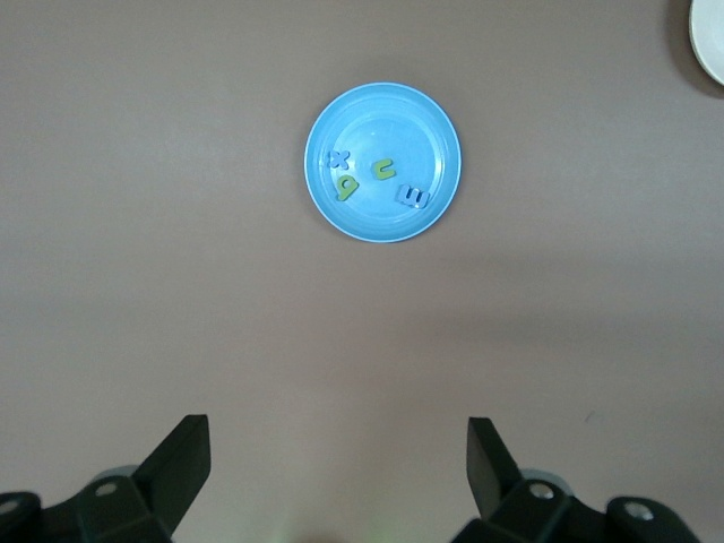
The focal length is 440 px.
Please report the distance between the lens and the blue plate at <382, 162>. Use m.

Approx. 0.577 meters

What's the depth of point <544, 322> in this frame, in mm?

Approx. 615 millimeters

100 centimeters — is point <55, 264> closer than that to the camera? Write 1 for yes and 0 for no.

1

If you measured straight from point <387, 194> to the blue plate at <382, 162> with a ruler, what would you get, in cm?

Approx. 4.2 centimeters

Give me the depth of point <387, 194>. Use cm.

Approx. 58.6 centimeters

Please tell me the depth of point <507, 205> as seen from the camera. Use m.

Approx. 0.588 meters

